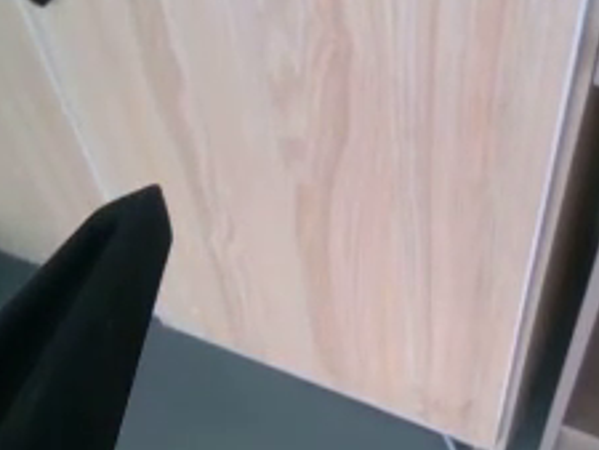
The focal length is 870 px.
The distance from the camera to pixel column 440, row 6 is 52.3 cm.
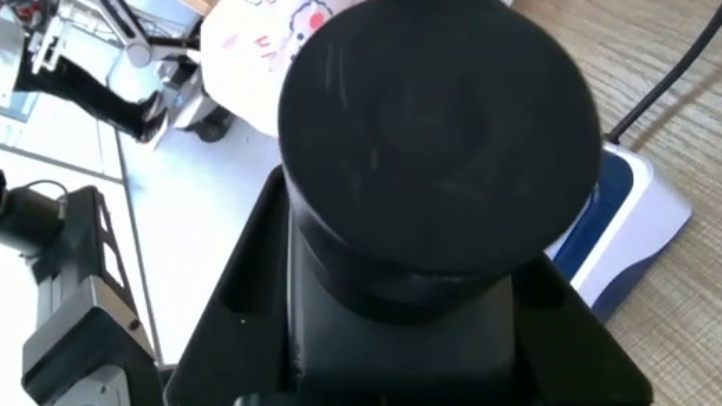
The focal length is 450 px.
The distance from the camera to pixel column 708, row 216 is 21.2 cm.
